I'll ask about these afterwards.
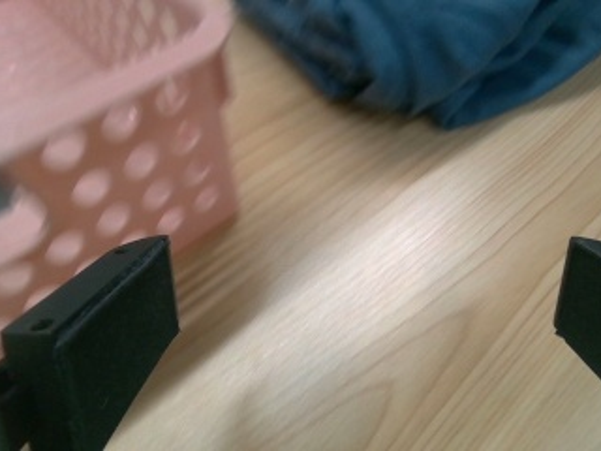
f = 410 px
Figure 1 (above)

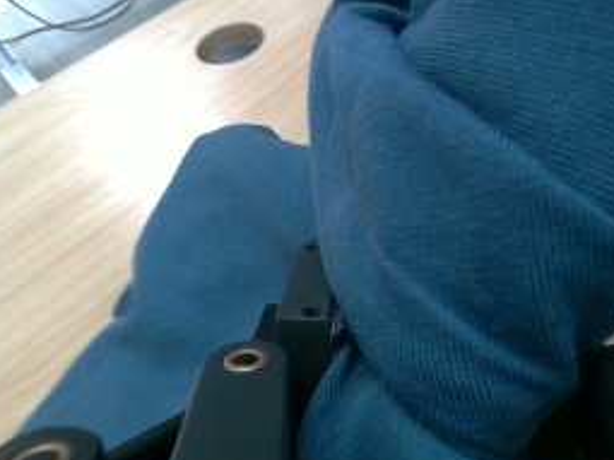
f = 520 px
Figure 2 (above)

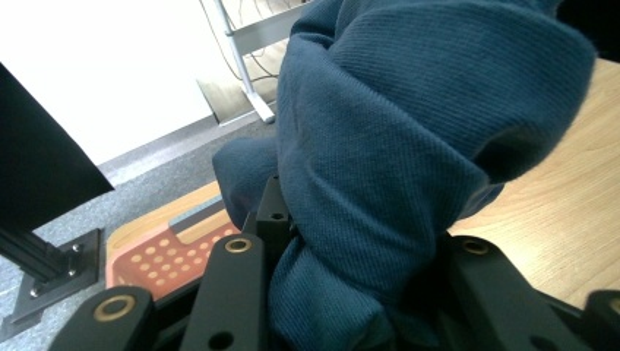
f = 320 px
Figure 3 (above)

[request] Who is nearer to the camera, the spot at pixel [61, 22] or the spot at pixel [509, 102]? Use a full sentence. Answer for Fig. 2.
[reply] Comparing the spot at pixel [61, 22] with the spot at pixel [509, 102], the nearer to the camera is the spot at pixel [509, 102].
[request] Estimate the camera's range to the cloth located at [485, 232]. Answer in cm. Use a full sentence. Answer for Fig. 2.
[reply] The cloth located at [485, 232] has a depth from the camera of 6.0 centimetres.
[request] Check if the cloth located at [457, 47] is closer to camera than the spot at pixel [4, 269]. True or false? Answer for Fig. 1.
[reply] false
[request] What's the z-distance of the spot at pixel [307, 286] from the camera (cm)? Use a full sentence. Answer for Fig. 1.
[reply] The range from the camera to the spot at pixel [307, 286] is 15.4 centimetres.
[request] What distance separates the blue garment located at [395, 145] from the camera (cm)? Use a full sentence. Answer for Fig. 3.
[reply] Along the camera's viewing axis, the blue garment located at [395, 145] is 6.0 centimetres out.
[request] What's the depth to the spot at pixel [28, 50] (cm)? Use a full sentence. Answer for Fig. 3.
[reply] Measured from the camera, the spot at pixel [28, 50] is 124.4 centimetres away.
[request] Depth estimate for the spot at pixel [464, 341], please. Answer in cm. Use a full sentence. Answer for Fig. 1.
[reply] The camera sees the spot at pixel [464, 341] at a depth of 13.8 centimetres.
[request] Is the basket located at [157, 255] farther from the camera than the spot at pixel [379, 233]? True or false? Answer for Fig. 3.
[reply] true
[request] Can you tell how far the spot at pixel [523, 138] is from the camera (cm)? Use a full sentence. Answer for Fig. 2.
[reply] Relative to the camera, the spot at pixel [523, 138] sits at a depth of 6.0 centimetres.
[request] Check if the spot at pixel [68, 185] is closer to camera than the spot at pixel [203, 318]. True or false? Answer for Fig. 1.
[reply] true
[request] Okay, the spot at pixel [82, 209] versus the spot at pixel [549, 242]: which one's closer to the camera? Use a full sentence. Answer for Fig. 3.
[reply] Comparing how far the spot at pixel [82, 209] and the spot at pixel [549, 242] are from the camera, the nearer is the spot at pixel [549, 242].
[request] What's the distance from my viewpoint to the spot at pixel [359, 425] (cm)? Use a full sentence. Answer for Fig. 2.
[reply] Along the camera's viewing axis, the spot at pixel [359, 425] is 6.8 centimetres out.
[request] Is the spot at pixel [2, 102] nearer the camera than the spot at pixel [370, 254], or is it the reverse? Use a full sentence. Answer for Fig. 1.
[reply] The nearer to the camera, of the spot at pixel [2, 102] and the spot at pixel [370, 254], is the spot at pixel [370, 254].
